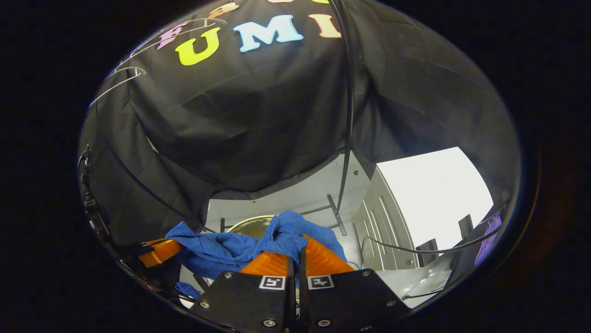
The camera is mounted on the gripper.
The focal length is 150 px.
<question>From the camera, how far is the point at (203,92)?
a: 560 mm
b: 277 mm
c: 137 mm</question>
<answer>a</answer>
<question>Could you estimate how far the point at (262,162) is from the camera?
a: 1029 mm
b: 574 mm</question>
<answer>a</answer>
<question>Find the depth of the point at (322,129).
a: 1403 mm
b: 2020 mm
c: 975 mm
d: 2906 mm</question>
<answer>c</answer>
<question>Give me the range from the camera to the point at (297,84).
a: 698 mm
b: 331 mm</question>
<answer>a</answer>
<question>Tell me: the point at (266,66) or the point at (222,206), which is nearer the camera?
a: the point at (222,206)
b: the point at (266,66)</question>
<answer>b</answer>
